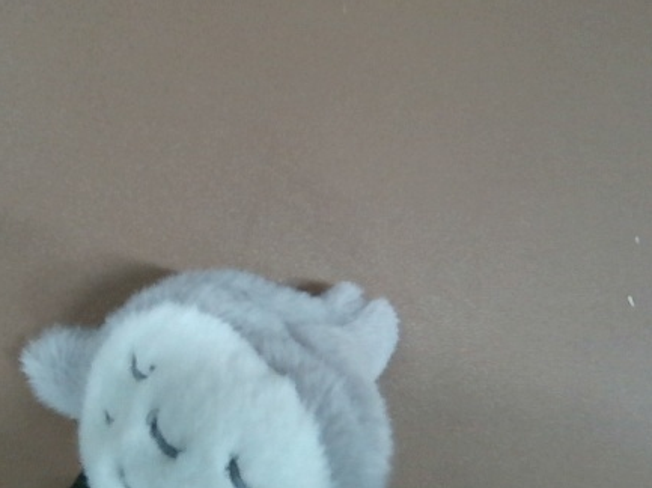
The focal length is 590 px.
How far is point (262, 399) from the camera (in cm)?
10.7
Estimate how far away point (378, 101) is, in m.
0.196
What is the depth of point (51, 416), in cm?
16.7
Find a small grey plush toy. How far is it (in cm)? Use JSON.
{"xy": [223, 399], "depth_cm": 10.8}
